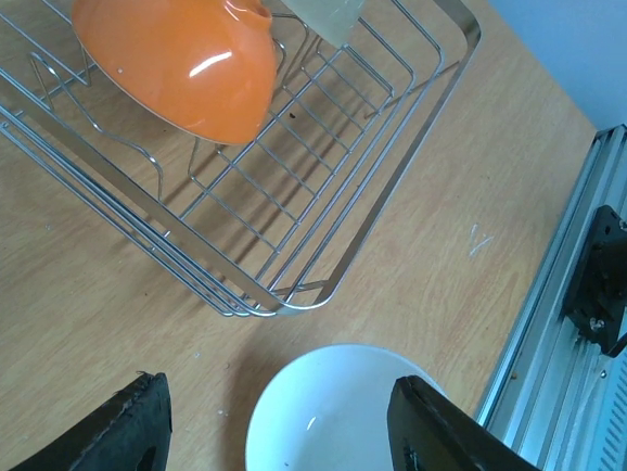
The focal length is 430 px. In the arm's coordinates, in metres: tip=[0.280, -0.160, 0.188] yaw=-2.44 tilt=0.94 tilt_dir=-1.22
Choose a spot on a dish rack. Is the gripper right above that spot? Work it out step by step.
Dish rack: at (261, 224)
Where the gripper would land: (150, 416)
Gap right in the picture ≈ 0.065 m
Gap up in the picture ≈ 0.137 m
Picture right, in the arm's axes = (cos(yaw), sin(yaw)) = (cos(-2.44), sin(-2.44)) = (-0.764, -0.645)
Picture up, in the arm's axes = (-sin(yaw), cos(yaw)) = (0.645, -0.764)
Move = gap right × picture right + gap up × picture up = 0.065 × (-0.764, -0.645) + 0.137 × (0.645, -0.764) = (0.039, -0.147) m
Target = tip + move = (0.280, -0.160) + (0.039, -0.147) = (0.319, -0.307) m
Length of the move = √(0.039² + (-0.147)²) = 0.152 m
Lined up (within 0.02 m)? 0.152 ≥ 0.02, so no
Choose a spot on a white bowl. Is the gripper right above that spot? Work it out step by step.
White bowl: at (317, 441)
Where the gripper would land: (150, 416)
Gap right in the picture ≈ 0.110 m
Gap up in the picture ≈ -0.013 m
Picture right, in the arm's axes = (cos(yaw), sin(yaw)) = (cos(-2.44), sin(-2.44)) = (-0.764, -0.645)
Picture up, in the arm's axes = (-sin(yaw), cos(yaw)) = (0.645, -0.764)
Move = gap right × picture right + gap up × picture up = 0.110 × (-0.764, -0.645) + (-0.013) × (0.645, -0.764) = (-0.092, -0.061) m
Target = tip + move = (0.280, -0.160) + (-0.092, -0.061) = (0.188, -0.221) m
Length of the move = √((-0.092)² + (-0.061)²) = 0.110 m
Lined up (within 0.02 m)? 0.110 ≥ 0.02, so no
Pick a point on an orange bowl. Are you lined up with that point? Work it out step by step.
Orange bowl: at (191, 53)
Where the gripper would land: (150, 416)
Gap right in the picture ≈ -0.021 m (as if seen from straight overhead; perspective puts the point's pixel right of the landing spot)
Gap up in the picture ≈ 0.152 m
Picture right, in the arm's axes = (cos(yaw), sin(yaw)) = (cos(-2.44), sin(-2.44)) = (-0.764, -0.645)
Picture up, in the arm's axes = (-sin(yaw), cos(yaw)) = (0.645, -0.764)
Move = gap right × picture right + gap up × picture up = -0.021 × (-0.764, -0.645) + 0.152 × (0.645, -0.764) = (0.114, -0.103) m
Target = tip + move = (0.280, -0.160) + (0.114, -0.103) = (0.394, -0.263) m
Length of the move = √(0.114² + (-0.103)²) = 0.154 m
Lined up (within 0.02 m)? 0.154 ≥ 0.02, so no
